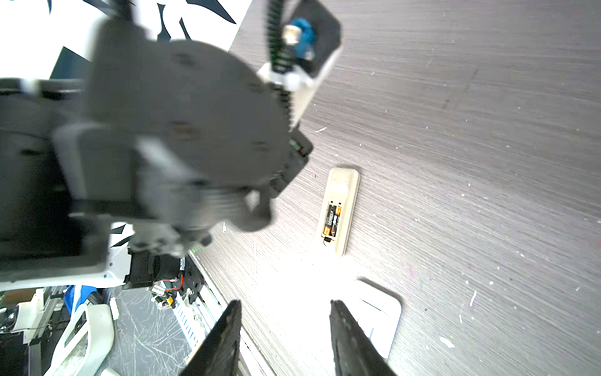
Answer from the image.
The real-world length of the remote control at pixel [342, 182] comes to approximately 13.3 cm.
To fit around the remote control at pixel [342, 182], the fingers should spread 5.0 cm.
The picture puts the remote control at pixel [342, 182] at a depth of 33.7 cm.
